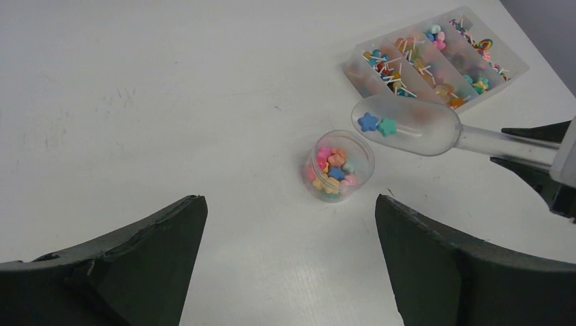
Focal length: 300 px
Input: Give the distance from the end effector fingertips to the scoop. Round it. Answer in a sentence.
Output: The gap from the gripper tips to the scoop is around 22 centimetres.
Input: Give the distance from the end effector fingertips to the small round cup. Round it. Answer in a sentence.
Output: The gap from the gripper tips to the small round cup is around 24 centimetres.
